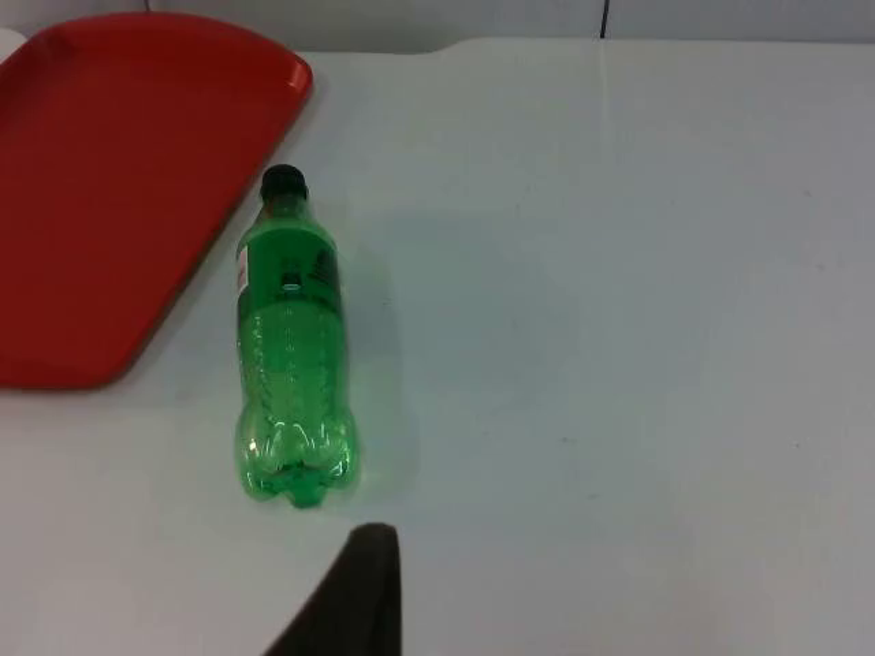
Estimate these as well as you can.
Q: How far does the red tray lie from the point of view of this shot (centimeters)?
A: ~65.7 centimeters
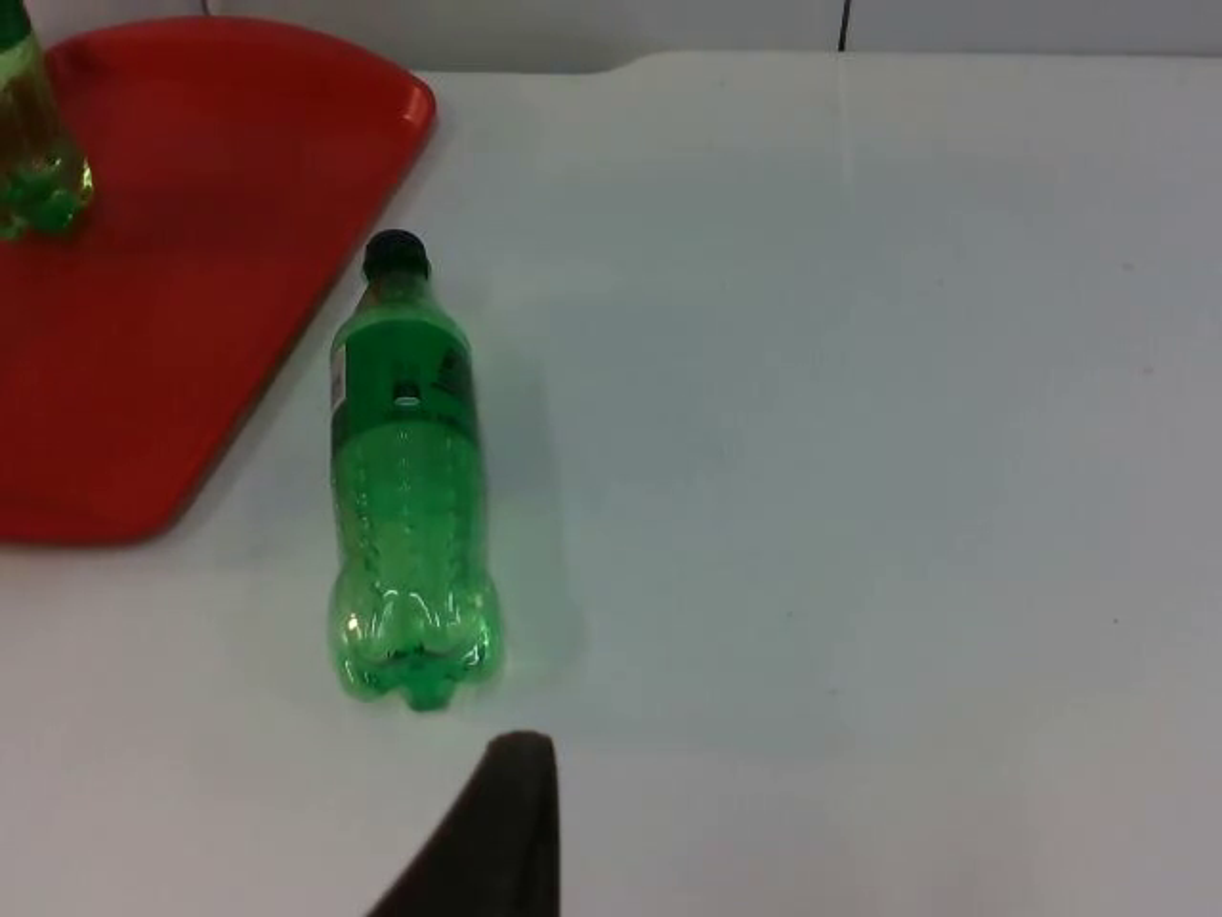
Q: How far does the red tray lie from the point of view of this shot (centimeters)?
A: ~66.8 centimeters
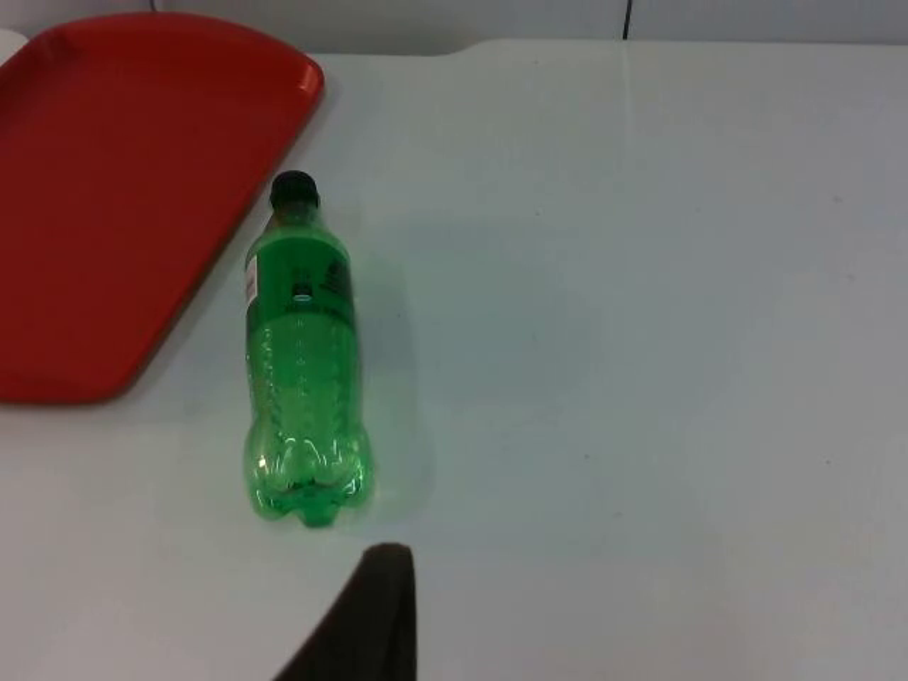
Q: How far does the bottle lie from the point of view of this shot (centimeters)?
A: ~41.9 centimeters
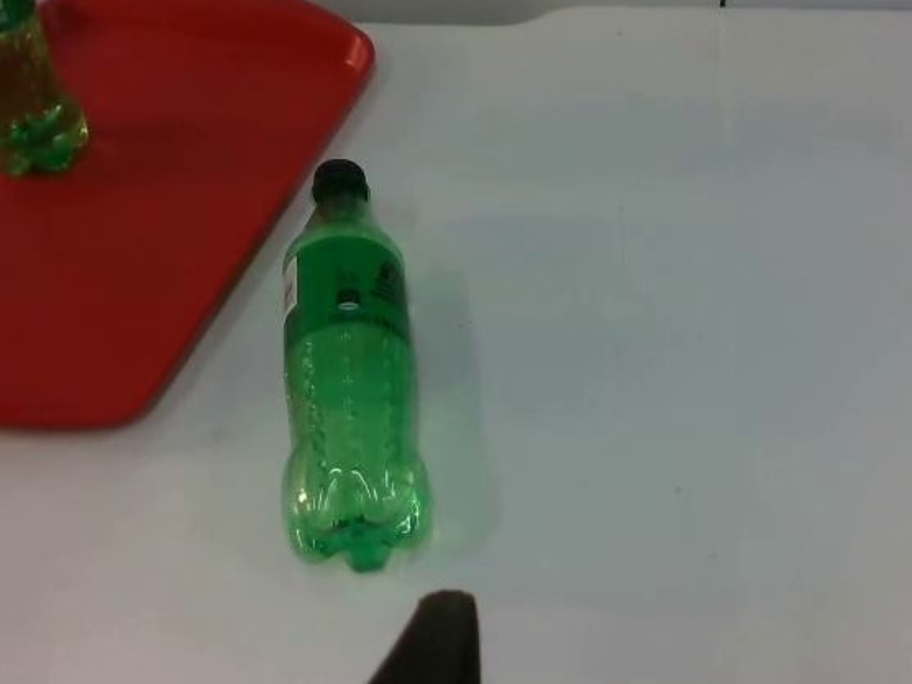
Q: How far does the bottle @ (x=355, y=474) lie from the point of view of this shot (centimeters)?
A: ~42.1 centimeters
